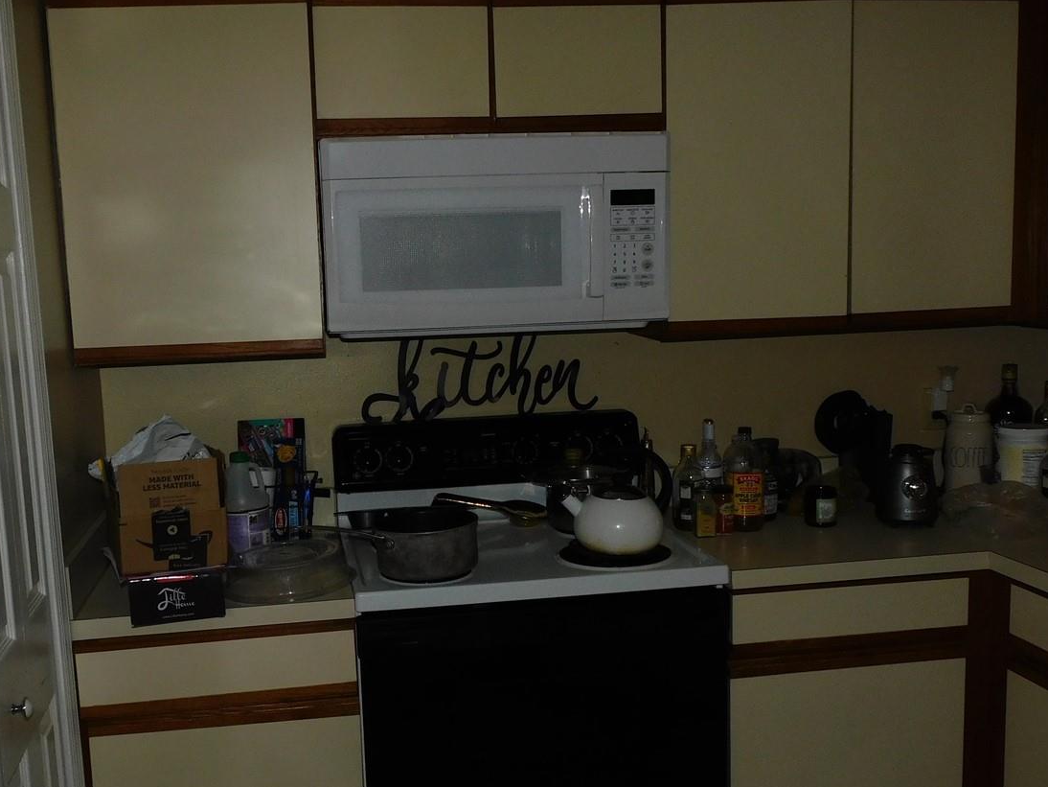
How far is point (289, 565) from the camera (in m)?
2.156
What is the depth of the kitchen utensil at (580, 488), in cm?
257.1
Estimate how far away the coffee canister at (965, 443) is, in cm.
272.3
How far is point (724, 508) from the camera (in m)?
2.489
